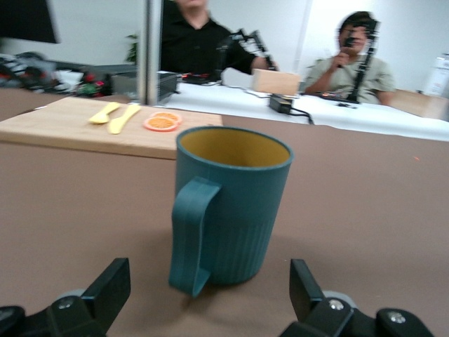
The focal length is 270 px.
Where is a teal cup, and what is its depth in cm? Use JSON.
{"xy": [233, 168], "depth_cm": 15.4}
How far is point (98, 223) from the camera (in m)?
0.238
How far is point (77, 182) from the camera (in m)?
0.294
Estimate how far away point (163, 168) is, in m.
0.357
